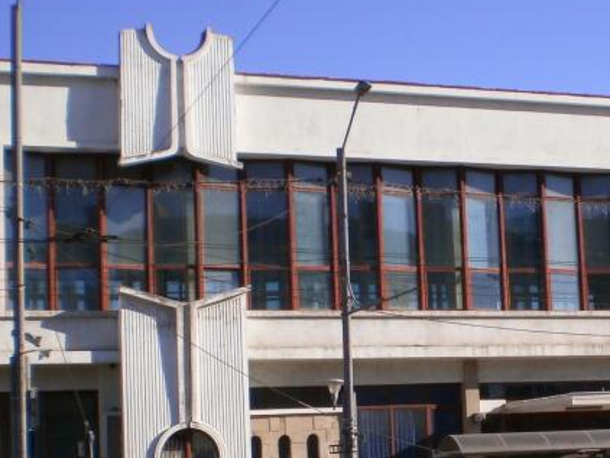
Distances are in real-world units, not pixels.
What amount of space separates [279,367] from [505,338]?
6557 millimetres

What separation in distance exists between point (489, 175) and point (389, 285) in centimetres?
459

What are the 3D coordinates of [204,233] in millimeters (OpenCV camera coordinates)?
(-2699, 133, 37111)

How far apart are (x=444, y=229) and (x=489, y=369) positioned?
4274mm

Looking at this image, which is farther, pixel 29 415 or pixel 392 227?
pixel 392 227

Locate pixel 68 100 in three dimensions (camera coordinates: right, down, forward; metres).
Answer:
(-6.13, -3.34, 36.41)

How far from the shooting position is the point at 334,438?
122 feet

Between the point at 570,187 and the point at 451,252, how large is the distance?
4387mm

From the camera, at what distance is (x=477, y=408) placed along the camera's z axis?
38.1 meters

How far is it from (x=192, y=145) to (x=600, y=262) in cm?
1269

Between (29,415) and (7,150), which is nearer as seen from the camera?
(29,415)

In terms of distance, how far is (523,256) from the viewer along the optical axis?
39.2m

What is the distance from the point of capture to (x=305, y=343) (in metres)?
36.9

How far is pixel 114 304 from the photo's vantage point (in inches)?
1430

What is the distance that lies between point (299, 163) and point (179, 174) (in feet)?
11.1

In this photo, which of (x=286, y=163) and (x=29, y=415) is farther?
(x=286, y=163)

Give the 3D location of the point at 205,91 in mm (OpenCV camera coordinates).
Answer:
(-2607, -3653, 36756)

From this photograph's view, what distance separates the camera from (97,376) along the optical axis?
1440 inches

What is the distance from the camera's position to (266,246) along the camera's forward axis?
37599mm

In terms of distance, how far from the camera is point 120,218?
36.7m

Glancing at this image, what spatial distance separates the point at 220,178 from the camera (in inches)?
1473
